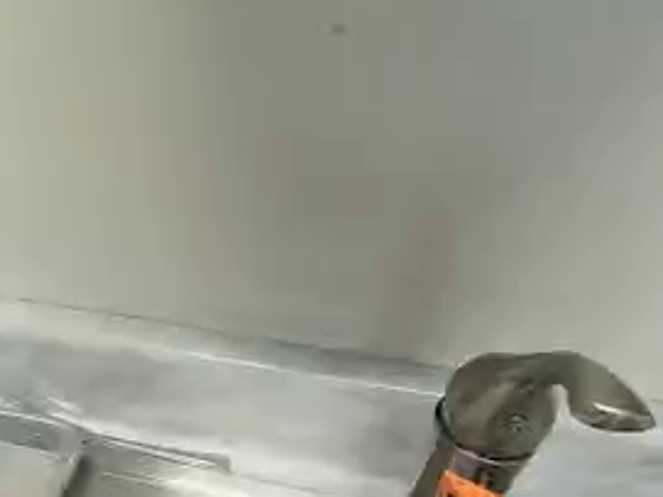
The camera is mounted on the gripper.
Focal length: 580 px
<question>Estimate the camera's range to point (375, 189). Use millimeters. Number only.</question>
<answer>349</answer>
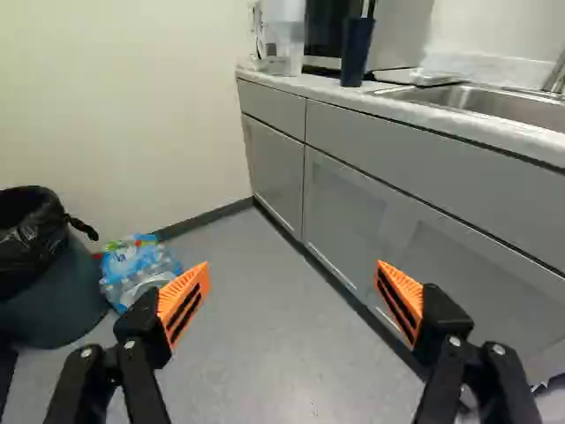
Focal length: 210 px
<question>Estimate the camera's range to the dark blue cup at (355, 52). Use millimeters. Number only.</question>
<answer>609</answer>
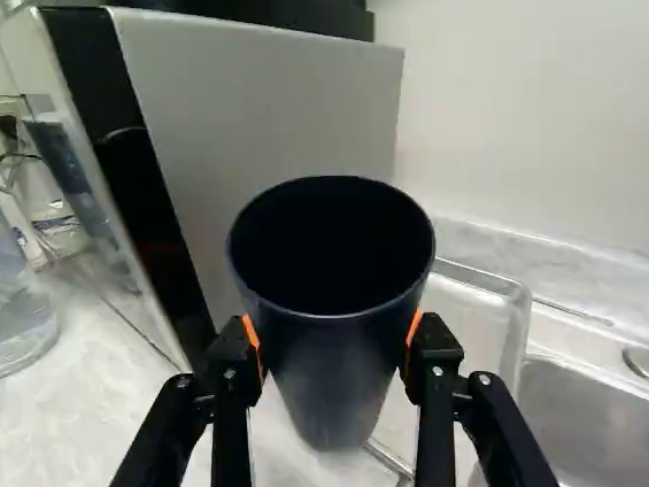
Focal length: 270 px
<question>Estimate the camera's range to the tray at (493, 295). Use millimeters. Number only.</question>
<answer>410</answer>
